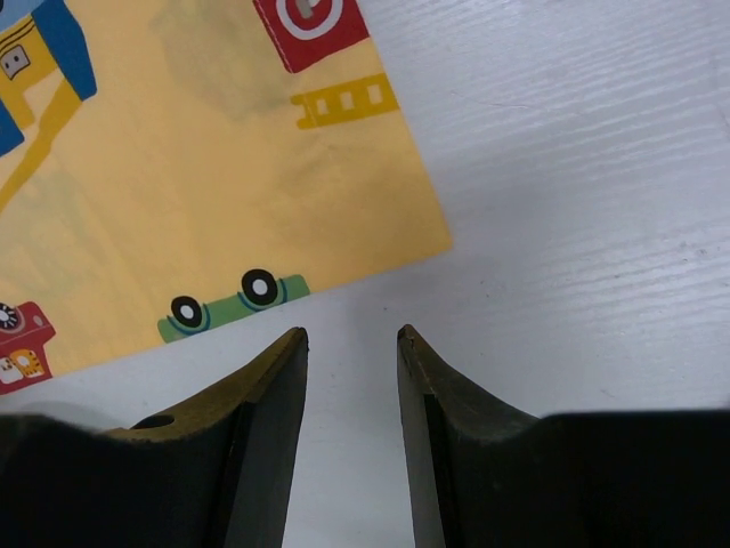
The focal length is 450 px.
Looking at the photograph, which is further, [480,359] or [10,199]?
[10,199]

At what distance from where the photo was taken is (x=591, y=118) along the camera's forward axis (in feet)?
0.470

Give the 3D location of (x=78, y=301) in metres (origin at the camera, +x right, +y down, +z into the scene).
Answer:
(-0.155, 0.013, 0.239)

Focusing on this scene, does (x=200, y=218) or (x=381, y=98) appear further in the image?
(x=200, y=218)

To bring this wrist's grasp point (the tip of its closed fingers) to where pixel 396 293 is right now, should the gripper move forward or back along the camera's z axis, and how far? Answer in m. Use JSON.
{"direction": "forward", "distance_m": 0.038}

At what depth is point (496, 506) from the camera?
0.044m

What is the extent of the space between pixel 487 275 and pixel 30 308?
250 mm

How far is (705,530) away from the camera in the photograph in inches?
1.12

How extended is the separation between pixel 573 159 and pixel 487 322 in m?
0.069

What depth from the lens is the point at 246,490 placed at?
0.073 metres

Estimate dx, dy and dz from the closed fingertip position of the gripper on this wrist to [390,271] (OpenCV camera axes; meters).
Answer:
(0.015, -0.022, 0.034)

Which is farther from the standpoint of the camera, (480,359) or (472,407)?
(480,359)

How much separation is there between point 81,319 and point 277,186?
14.7 cm

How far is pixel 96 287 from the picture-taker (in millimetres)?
231

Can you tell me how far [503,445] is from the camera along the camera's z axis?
0.133ft

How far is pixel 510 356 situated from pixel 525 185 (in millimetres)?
70

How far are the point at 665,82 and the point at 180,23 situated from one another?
0.167 metres

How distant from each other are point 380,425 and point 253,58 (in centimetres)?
16.7

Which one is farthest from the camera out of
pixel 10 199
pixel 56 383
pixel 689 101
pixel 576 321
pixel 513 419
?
pixel 56 383

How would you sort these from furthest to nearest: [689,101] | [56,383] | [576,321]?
[56,383]
[576,321]
[689,101]

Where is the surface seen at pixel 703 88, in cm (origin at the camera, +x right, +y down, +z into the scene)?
(10.0, -5.6, 13.3)

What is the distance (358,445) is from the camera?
0.226 m

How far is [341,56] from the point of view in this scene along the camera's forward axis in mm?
156

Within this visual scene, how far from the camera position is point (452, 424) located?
2.73 inches

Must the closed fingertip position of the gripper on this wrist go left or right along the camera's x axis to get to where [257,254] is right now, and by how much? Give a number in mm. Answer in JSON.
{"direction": "left", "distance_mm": 43}

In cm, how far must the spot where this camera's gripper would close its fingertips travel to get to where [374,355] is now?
5.6

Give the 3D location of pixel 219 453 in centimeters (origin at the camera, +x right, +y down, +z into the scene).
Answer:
(-2.0, 2.4, 6.1)
